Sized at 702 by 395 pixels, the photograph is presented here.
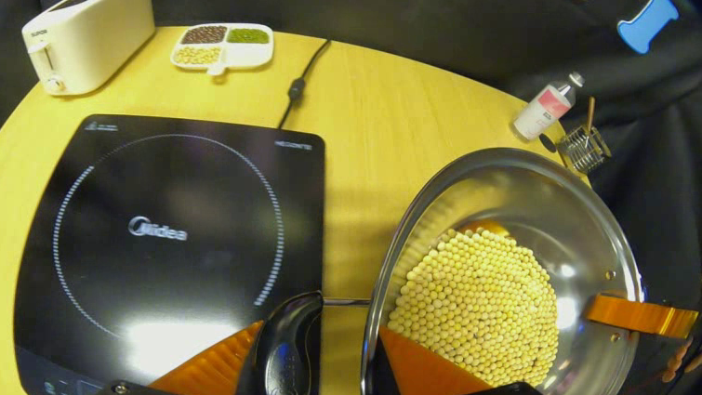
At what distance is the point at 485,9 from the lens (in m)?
0.396

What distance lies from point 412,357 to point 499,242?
15.3 cm

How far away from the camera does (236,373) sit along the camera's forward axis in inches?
3.46

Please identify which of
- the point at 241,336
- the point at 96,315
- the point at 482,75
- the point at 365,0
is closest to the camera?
the point at 241,336

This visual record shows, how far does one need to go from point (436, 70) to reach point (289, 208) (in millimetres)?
469

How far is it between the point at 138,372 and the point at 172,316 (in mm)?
59

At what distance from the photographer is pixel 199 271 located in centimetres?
18.8

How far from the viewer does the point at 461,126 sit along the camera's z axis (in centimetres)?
45.4

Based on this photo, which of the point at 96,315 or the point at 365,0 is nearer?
the point at 96,315

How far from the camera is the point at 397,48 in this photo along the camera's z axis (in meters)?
0.499

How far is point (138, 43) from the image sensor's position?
12.70 inches

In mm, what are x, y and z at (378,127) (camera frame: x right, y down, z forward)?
(39, -106, 390)

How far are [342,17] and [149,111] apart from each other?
0.356 m

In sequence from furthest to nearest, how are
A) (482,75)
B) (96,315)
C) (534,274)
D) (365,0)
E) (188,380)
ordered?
(482,75)
(365,0)
(534,274)
(96,315)
(188,380)

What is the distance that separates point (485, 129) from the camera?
0.475 metres

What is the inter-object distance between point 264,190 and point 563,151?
62.4 cm

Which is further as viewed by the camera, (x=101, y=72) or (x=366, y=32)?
(x=366, y=32)

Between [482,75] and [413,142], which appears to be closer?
[413,142]

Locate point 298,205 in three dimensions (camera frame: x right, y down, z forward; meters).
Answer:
(-0.044, 0.008, 0.243)

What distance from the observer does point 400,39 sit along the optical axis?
47.8 cm

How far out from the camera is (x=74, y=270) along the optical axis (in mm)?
148

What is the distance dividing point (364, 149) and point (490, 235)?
19.9 centimetres

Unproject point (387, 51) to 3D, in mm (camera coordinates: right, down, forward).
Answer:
(76, -316, 505)
